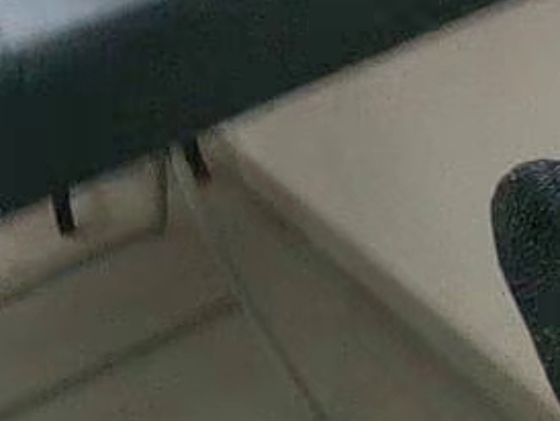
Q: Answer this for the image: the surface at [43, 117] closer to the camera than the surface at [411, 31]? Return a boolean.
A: true
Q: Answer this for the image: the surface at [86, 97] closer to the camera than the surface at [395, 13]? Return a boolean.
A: true
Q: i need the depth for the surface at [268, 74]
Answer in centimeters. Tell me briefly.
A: It's about 52.5 cm away.
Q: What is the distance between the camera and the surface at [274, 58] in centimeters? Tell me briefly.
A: 52.3 cm.
